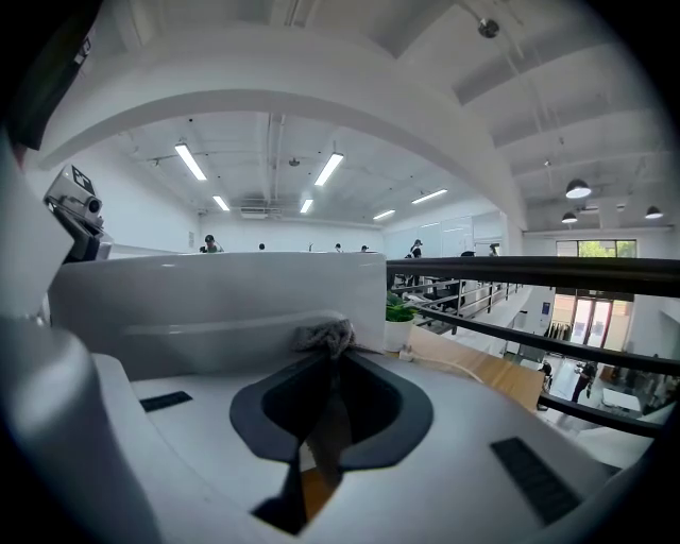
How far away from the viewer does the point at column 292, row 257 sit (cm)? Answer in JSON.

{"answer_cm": 10.5}

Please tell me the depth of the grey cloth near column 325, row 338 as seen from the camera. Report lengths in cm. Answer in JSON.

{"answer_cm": 10.6}

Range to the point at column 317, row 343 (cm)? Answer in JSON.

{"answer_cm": 10.5}

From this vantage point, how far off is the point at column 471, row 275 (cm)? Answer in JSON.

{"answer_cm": 46.2}

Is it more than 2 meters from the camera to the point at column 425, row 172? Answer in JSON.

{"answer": true}

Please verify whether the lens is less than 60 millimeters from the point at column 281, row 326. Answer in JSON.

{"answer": false}

